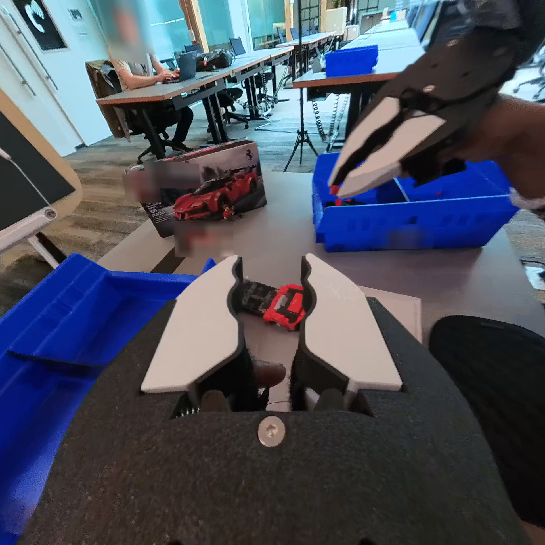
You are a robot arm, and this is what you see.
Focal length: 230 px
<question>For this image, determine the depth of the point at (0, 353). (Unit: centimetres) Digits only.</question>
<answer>25.1</answer>
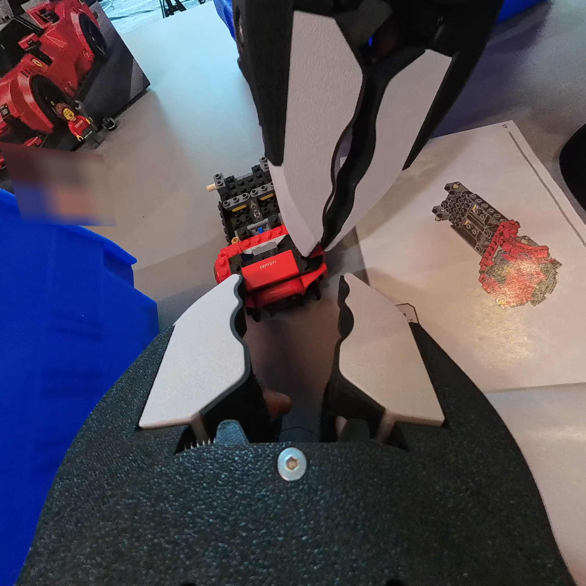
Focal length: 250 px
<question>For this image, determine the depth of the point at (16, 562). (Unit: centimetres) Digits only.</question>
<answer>6.3</answer>
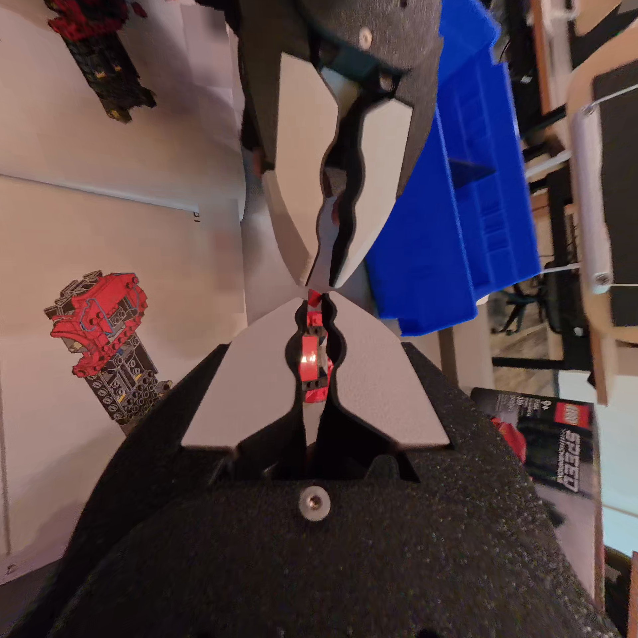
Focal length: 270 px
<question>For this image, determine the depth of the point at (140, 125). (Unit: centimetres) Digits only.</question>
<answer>15.7</answer>
